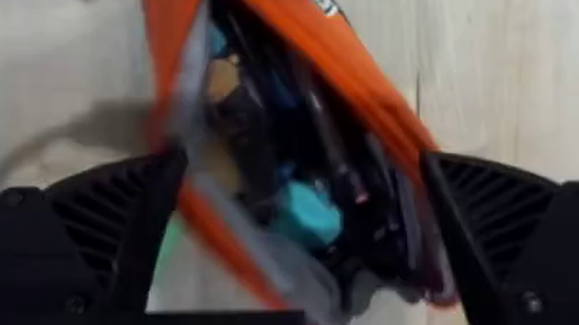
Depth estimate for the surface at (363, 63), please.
About 0.212 meters.
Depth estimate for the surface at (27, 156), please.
About 0.275 meters.
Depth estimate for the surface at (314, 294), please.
About 0.254 meters.
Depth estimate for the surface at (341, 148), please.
About 0.227 meters.
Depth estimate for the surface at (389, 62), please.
About 0.302 meters.
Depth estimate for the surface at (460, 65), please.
About 0.311 meters.
